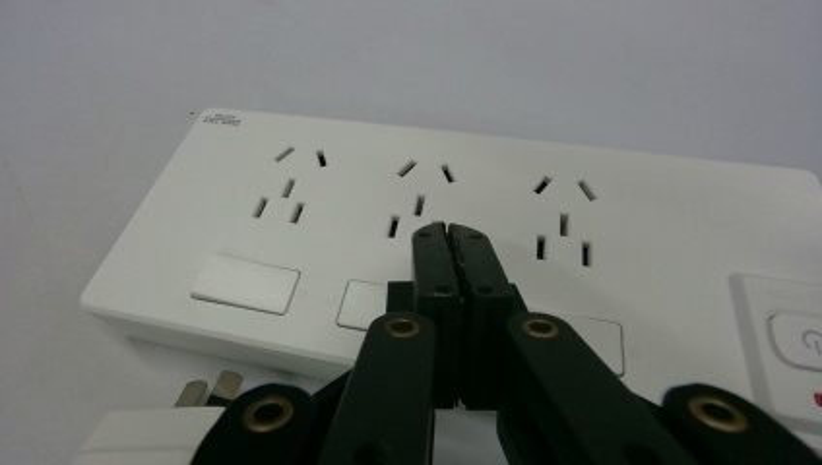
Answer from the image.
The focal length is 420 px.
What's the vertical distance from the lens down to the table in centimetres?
13.1
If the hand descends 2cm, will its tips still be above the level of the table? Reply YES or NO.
YES
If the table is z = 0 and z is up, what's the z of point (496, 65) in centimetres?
0.0
